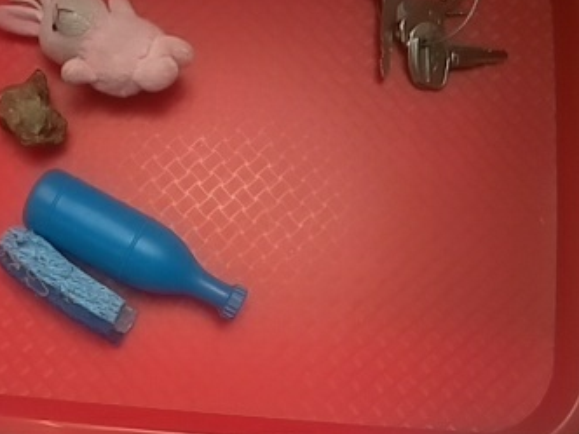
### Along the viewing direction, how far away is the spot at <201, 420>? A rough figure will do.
26 centimetres.

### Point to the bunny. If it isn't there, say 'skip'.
<95, 37>

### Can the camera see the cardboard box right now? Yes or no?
No.

